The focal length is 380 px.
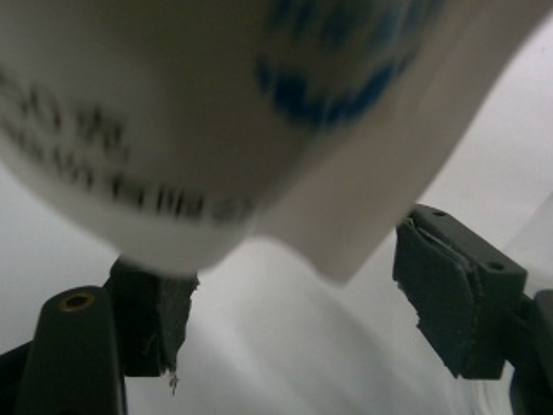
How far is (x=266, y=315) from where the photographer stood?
0.13 meters

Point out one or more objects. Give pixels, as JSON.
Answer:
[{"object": "bag", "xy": [158, 104]}]

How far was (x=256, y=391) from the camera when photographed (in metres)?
0.11

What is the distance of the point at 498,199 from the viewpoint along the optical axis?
169 mm

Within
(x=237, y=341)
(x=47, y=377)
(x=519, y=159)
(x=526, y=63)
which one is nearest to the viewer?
(x=47, y=377)

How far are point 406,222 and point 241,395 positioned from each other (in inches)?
2.75

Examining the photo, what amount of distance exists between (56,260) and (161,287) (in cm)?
9.1

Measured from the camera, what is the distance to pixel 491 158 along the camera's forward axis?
18.8cm

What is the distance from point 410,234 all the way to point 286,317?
0.189ft

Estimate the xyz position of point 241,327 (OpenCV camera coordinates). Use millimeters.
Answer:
(-12, 40, 125)

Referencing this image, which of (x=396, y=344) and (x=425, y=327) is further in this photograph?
(x=396, y=344)

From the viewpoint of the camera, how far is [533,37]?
27.9 cm

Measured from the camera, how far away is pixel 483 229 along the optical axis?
158 millimetres

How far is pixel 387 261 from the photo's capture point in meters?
0.14

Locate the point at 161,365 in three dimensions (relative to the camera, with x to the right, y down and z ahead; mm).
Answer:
(-22, 30, 70)

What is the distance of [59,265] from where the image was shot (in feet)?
0.45

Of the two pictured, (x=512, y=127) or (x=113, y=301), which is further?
(x=512, y=127)

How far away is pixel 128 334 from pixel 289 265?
8.0 cm
